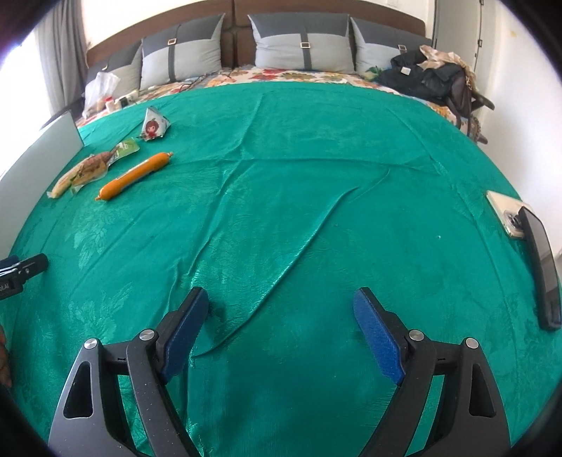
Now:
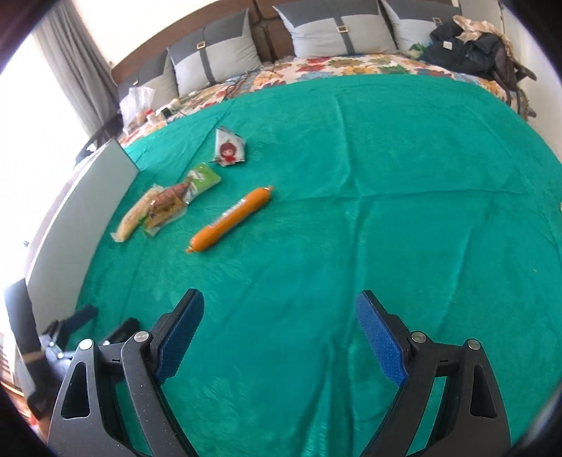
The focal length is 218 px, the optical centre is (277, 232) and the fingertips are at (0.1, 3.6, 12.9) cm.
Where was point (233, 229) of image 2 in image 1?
[133, 184]
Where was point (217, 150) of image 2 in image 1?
[144, 127]
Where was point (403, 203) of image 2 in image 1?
[278, 166]
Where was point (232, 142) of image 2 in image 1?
[157, 120]
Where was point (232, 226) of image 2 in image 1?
[133, 181]
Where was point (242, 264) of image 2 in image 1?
[130, 208]
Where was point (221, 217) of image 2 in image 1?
[126, 173]
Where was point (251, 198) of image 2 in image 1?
[153, 159]
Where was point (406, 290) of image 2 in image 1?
[259, 231]
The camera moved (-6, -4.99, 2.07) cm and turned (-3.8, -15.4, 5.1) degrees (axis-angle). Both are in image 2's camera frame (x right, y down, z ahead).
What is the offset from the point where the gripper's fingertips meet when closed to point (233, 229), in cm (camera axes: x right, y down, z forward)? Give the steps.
Same point in image 1: (133, 184)
Lens distortion: too large to triangulate
Depth ≈ 19.9 cm
Right of the camera ≈ -4.2 cm
Down from the camera ≈ -0.3 cm
Offset = (right, down, depth) - fingertips = (-4.2, -0.3, 19.9) - (0.1, 3.6, 12.9) = (-4.3, -3.9, 7.0) cm
Between the fingers? no
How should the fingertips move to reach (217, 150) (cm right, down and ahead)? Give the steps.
Same point in image 1: (144, 127)
Lens distortion: too large to triangulate
Depth ≈ 25.4 cm
Right of the camera ≈ -7.6 cm
Down from the camera ≈ -10.3 cm
Offset = (right, down, depth) - fingertips = (-7.6, -10.3, 25.4) - (0.1, 3.6, 12.9) = (-7.7, -13.9, 12.5) cm
Between the fingers? no
